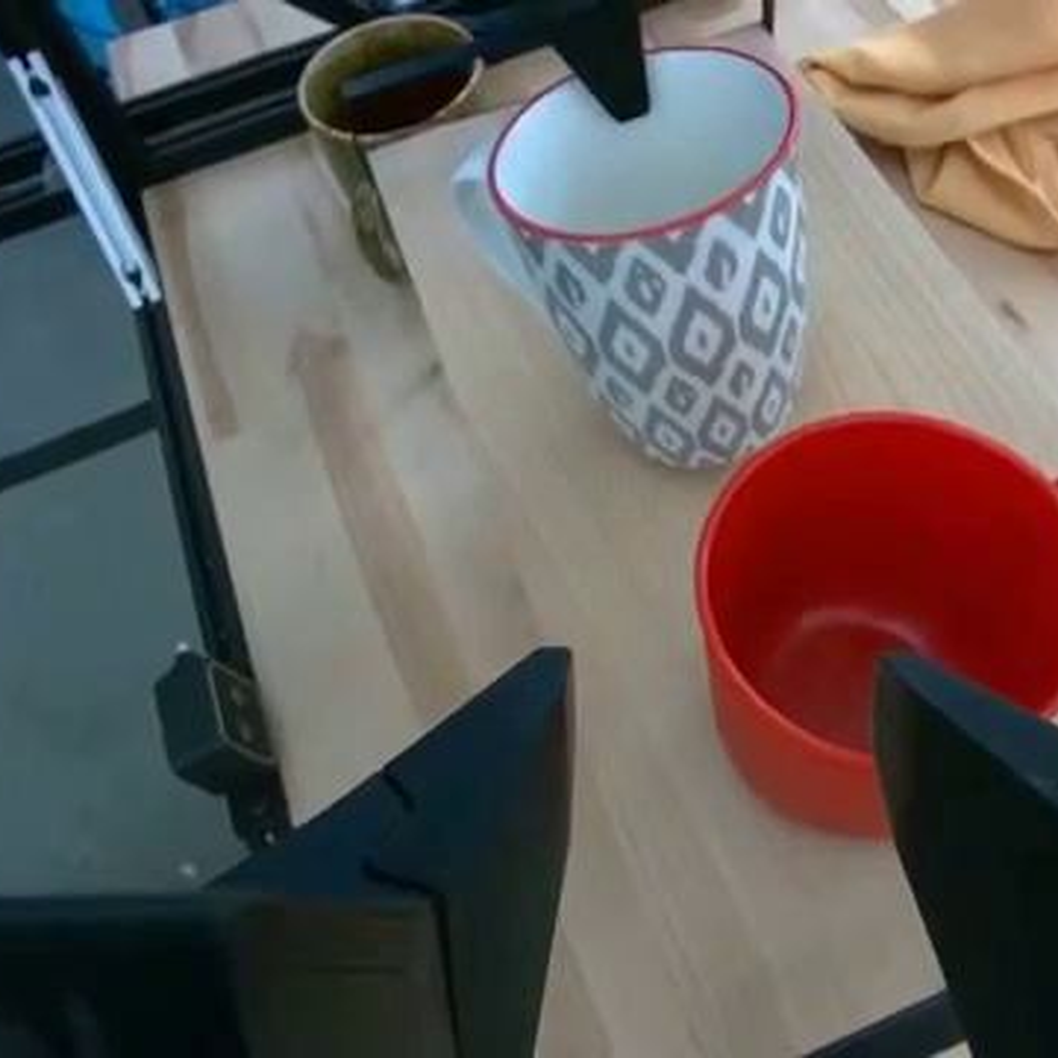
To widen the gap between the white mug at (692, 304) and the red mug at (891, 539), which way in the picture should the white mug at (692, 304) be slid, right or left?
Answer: left
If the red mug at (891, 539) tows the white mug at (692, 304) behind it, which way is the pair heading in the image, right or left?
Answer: right
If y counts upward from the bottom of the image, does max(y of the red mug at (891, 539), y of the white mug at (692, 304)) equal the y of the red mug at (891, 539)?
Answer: no
